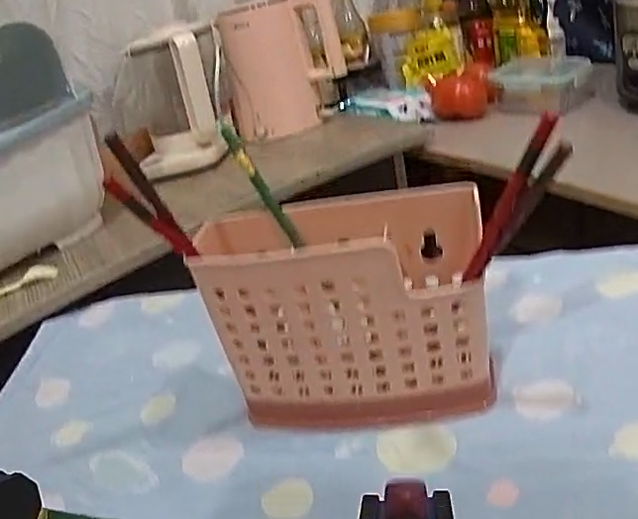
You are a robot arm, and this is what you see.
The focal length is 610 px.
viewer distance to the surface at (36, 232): 73.6 centimetres
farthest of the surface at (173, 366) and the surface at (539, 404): the surface at (173, 366)
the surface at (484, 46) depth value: 116.3 centimetres
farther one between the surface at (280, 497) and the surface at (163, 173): the surface at (163, 173)
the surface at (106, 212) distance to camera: 86.5 centimetres
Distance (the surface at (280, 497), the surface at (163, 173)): 65.4 centimetres
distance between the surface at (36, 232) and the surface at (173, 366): 33.4 centimetres
